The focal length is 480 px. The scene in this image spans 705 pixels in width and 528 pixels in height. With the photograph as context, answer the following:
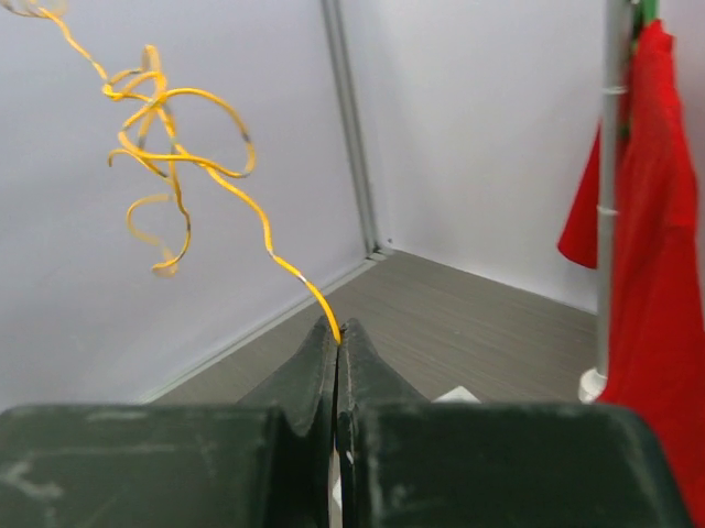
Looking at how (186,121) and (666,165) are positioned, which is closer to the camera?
(666,165)

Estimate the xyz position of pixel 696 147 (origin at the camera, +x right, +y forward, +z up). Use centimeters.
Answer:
(40.5, 56.2, 13.7)

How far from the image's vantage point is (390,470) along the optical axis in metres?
0.032

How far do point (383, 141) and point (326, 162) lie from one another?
0.395 ft

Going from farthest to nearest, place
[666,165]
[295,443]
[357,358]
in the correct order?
[666,165], [357,358], [295,443]

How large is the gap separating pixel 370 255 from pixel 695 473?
789mm

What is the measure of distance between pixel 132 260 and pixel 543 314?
0.656m

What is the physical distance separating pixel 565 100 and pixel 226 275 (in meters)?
0.616

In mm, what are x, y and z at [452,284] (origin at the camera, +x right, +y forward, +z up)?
(182, 873, -37)

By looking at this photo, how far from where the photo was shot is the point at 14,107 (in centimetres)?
60.2

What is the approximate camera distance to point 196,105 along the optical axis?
75.7 centimetres

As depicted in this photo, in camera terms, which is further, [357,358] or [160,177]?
[160,177]

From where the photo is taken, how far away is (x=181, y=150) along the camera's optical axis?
2.423 feet

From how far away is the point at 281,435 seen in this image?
40 mm

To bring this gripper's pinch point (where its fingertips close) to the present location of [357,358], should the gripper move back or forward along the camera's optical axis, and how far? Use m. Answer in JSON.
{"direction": "back", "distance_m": 0.044}

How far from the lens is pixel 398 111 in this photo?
2.888 feet

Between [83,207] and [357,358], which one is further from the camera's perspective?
[83,207]

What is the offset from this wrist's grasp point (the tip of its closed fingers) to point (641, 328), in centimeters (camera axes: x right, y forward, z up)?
(18.6, 14.8, -2.0)

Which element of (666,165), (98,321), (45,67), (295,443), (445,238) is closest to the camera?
(295,443)

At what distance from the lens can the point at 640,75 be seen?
0.330m

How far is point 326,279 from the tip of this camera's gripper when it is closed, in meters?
0.890

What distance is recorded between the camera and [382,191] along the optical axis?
1.008 metres

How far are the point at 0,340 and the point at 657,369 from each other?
2.534 ft

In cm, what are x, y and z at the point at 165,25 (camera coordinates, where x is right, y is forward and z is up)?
(-27.5, 69.7, 35.1)

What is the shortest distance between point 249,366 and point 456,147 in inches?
19.82

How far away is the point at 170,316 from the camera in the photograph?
81.6 centimetres

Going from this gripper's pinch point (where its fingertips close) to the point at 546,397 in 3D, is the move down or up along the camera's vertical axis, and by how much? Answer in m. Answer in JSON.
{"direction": "down", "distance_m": 0.151}
